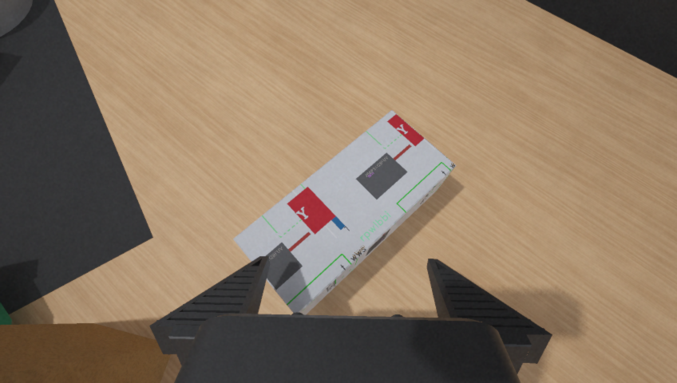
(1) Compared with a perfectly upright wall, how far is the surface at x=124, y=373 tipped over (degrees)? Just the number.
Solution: 0
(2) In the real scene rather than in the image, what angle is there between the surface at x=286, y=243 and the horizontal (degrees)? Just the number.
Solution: 0
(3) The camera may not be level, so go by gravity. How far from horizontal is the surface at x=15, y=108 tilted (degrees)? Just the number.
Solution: 0
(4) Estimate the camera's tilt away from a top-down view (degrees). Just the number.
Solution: 21
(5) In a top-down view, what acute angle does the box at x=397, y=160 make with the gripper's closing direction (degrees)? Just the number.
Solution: 44
